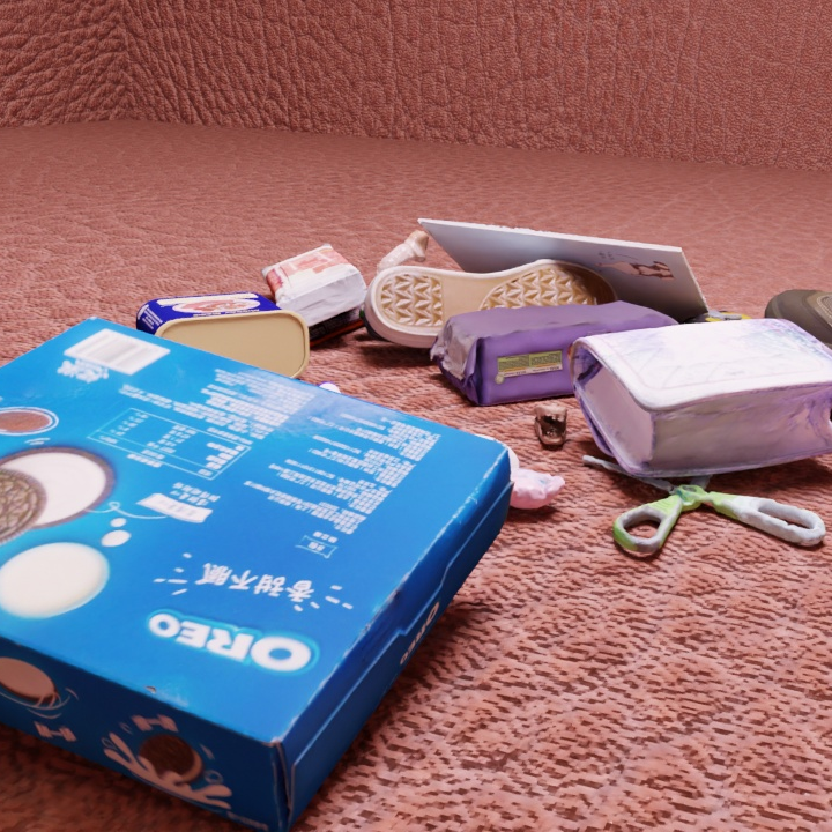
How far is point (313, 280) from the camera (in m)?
0.976
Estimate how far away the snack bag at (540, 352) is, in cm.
85.6
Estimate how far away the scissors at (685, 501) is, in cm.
63.6
